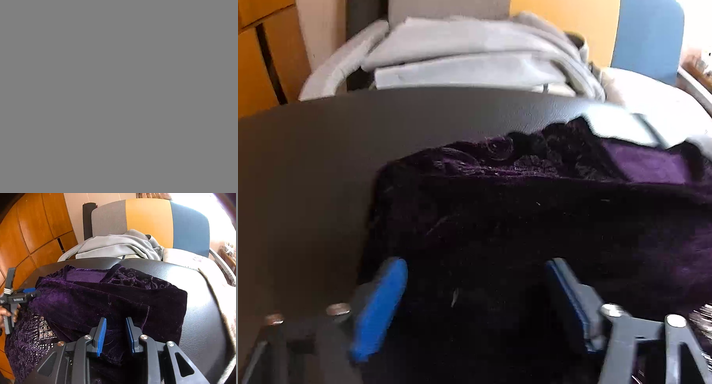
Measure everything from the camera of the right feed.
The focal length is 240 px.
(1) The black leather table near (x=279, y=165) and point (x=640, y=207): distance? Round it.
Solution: About 33 centimetres, straight-line.
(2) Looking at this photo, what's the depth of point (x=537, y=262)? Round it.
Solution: It's roughly 13 centimetres from the lens.
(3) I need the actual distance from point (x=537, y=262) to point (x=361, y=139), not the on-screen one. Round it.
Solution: About 19 centimetres, straight-line.
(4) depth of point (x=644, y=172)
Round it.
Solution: Close to 19 centimetres.
